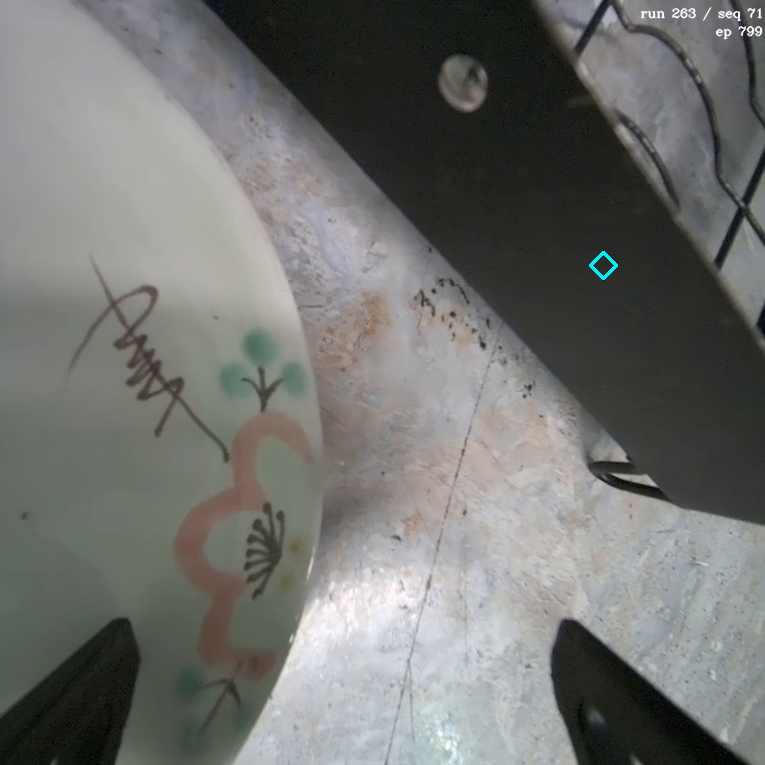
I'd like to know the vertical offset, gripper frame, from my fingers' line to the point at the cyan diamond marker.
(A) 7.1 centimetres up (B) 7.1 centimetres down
A

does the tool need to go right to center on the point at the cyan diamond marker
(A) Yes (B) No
A

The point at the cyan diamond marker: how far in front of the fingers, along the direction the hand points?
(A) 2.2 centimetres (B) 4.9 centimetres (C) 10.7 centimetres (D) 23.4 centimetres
A

